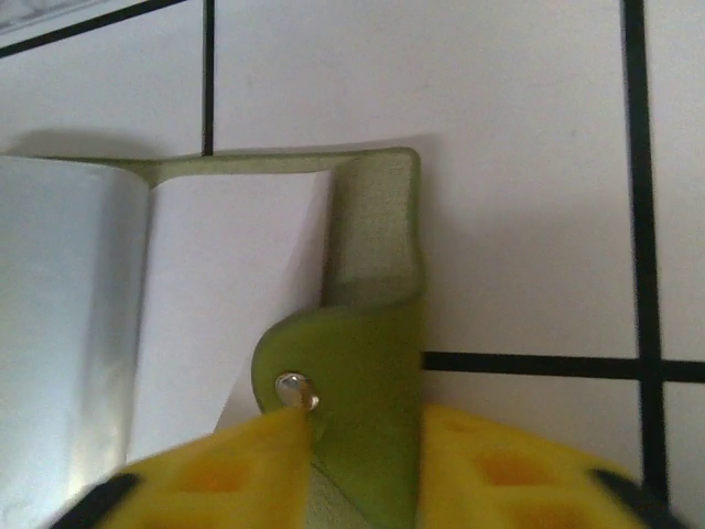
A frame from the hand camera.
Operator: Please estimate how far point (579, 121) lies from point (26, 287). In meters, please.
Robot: 0.151
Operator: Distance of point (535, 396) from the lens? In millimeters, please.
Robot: 85
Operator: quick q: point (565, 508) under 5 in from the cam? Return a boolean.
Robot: True
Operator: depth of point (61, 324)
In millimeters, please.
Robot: 122
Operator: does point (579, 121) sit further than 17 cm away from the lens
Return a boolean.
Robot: False
